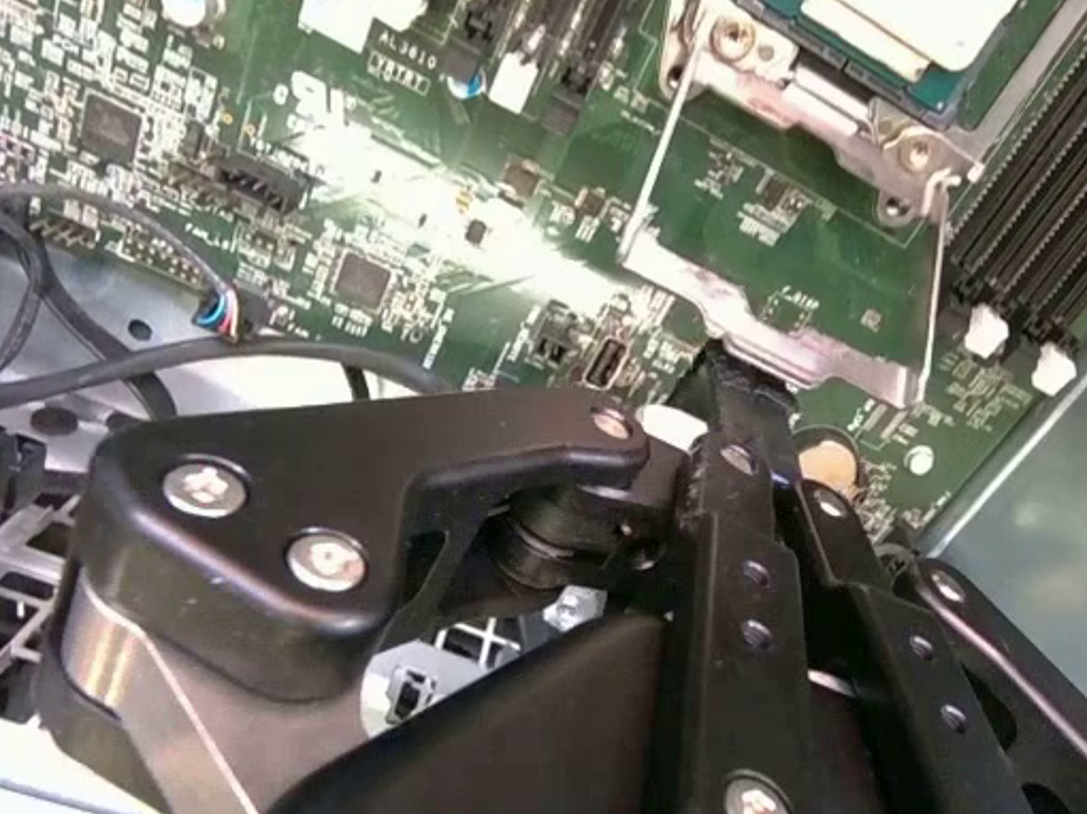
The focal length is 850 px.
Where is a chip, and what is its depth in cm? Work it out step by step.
Location: (109, 131)
Endpoints: (81, 123), (139, 137)
Span in the image = √((139 - 81)² + (137 - 123)²) = 60 px
Actual span ≈ 1.2 cm
Distance = focal length · actual span / span in the image = 850 · 1.2 / 60 = 17.0 cm
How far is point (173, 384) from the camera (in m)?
0.225
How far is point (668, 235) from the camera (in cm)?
19.3
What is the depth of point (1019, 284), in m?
0.197
